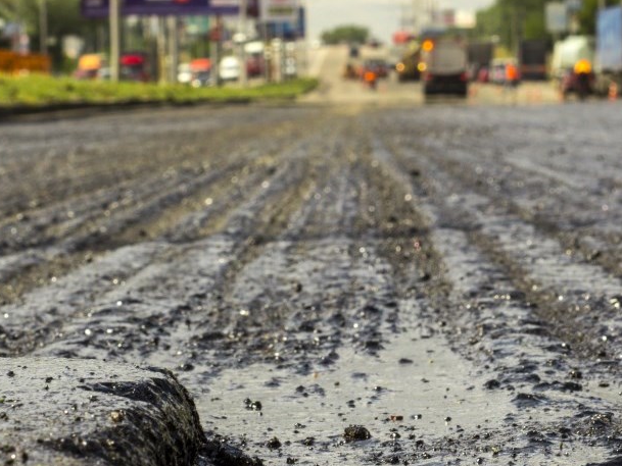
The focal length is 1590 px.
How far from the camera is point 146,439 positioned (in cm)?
278

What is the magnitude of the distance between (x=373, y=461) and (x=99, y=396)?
2.16ft

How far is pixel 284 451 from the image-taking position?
3.39 meters

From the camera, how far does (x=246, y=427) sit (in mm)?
3635

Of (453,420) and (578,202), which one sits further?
(578,202)

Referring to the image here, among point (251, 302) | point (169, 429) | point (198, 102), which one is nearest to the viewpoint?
point (169, 429)

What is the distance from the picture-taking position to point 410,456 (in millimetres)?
3350

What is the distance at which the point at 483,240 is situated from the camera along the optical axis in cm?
731

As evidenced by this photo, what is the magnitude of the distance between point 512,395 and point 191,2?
6175 cm

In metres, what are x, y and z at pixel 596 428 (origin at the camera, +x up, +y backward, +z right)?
(-0.44, -3.51, 0.64)

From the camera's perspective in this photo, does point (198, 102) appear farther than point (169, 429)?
Yes

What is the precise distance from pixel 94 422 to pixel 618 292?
3215 mm

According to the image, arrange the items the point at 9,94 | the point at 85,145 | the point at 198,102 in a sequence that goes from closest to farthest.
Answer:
the point at 85,145, the point at 9,94, the point at 198,102

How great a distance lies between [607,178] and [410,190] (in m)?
1.65

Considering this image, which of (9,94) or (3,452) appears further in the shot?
(9,94)

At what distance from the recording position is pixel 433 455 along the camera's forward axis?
3.36 m

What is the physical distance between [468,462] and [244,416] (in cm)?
68

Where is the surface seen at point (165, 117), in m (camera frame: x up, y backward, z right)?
(2.10, -29.18, -2.62)

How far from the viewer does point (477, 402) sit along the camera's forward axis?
3.87 meters

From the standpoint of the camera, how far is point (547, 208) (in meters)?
8.92

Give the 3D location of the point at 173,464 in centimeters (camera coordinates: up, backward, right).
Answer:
(-42, -288, -25)

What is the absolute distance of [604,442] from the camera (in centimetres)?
338

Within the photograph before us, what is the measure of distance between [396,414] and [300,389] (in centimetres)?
39
